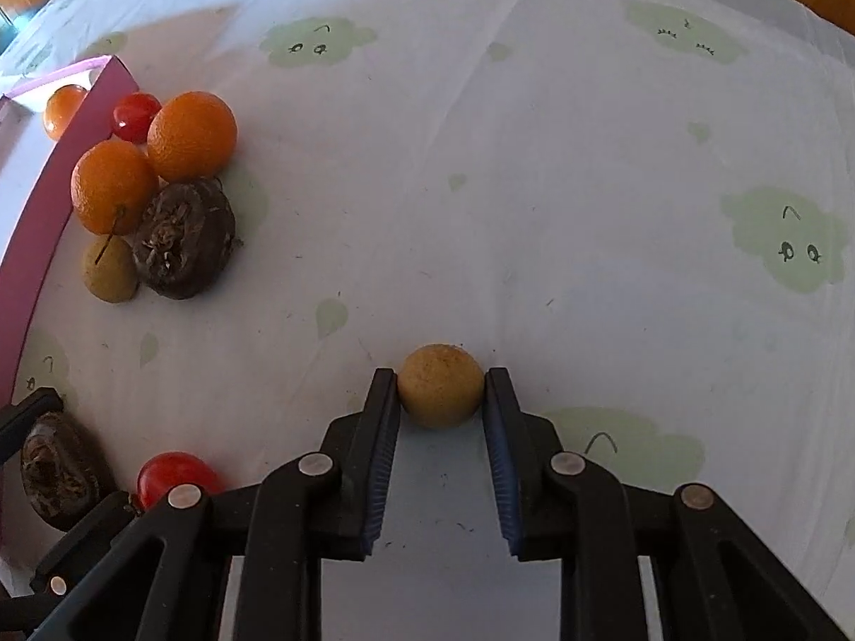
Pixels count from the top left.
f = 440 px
Suppose the image is mirrored across its vertical midline. Is the red tomato located at (172, 469) then left or right of centre?
=> Right
If the column index for the small tan round fruit located at (439, 379) were accidentally copied from the red tomato located at (172, 469), would it be too small or too large, with columns numbered left to right?
=> Too small
